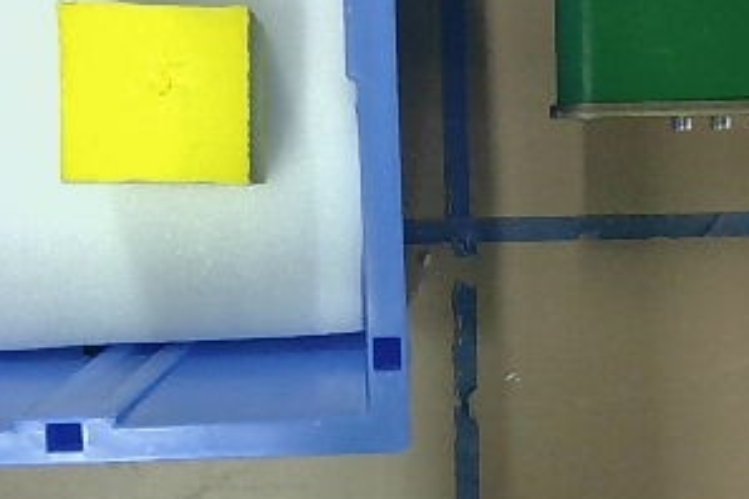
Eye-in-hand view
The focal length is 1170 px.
[request] Give me the range from the camera to the yellow block. Answer in cm.
[reply] 38.9 cm
[request] the yellow block, width
Answer in cm.
[reply] 6.2 cm
